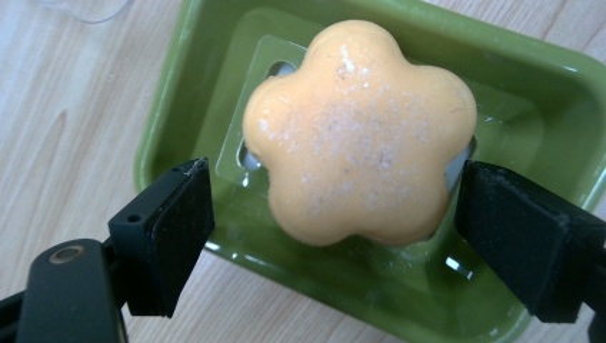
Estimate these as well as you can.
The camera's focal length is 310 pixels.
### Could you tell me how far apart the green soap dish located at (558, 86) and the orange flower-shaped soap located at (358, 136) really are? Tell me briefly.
It comes to 6.0 centimeters.

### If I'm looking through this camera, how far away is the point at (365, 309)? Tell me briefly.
The point at (365, 309) sits about 9.8 centimeters away.

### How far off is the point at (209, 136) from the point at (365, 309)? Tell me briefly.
Best guess: 8.5 centimeters.

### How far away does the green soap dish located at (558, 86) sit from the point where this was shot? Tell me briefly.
I'd say 8.5 centimeters.

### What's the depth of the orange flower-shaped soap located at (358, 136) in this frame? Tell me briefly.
It's 7.5 centimeters away.

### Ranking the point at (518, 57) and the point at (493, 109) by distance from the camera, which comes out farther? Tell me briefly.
Farther: the point at (493, 109)

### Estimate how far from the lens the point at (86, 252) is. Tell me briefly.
It's about 6.2 centimeters away.

